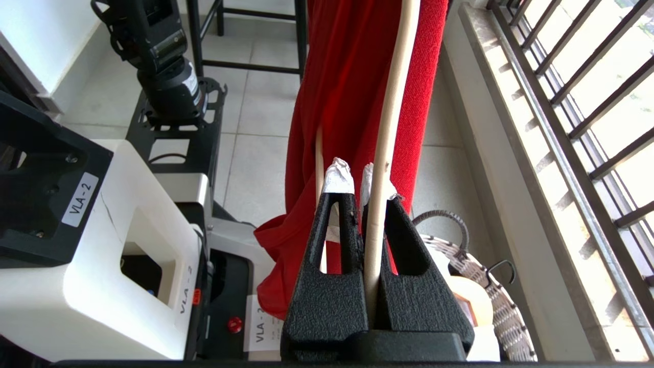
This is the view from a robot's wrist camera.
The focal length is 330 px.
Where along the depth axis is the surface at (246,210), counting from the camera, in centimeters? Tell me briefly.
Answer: The depth is 103.4 centimeters.
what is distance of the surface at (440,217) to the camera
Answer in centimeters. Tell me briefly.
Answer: Its depth is about 108.3 centimeters.
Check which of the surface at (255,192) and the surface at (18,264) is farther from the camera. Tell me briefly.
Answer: The more distant is the surface at (255,192).
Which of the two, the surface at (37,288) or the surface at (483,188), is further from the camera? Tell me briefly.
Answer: Probably the surface at (483,188).
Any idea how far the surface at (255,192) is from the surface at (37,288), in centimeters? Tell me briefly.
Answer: Around 86.8 centimeters, point to point.
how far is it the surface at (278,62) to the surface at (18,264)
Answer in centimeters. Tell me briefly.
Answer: Straight line: 137.4 centimeters.
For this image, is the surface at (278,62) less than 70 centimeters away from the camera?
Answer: No
